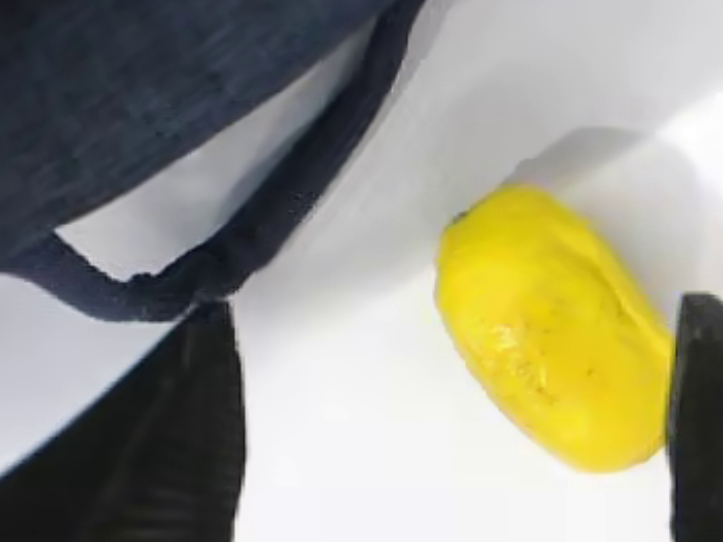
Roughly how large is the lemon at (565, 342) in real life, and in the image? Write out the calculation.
Real size ≈ 7.0 cm
Opposite edges: (469, 213), (650, 455)
Size in the image = √((650 − 469)² + (455 − 213)²) = 302 px
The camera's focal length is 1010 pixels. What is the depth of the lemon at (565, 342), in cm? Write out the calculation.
Distance from the camera = focal length × real size ÷ size in the image = 1010 × 7.0 ÷ 302 = 23.4 cm
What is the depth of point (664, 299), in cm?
26.3
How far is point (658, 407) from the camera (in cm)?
22.1
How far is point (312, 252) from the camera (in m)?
0.29
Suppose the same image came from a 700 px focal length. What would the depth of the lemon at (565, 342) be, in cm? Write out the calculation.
Distance from the camera = focal length × real size ÷ size in the image = 700 × 7.0 ÷ 302 = 16.2 cm
